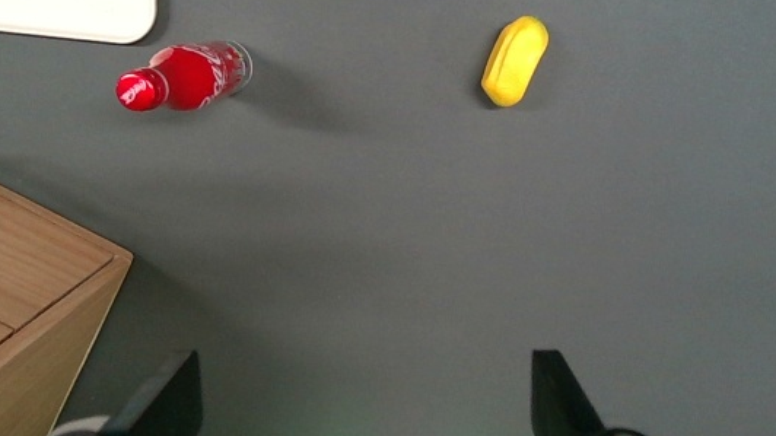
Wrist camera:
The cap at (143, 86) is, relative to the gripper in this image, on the left.
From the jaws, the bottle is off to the left as seen in the photo.
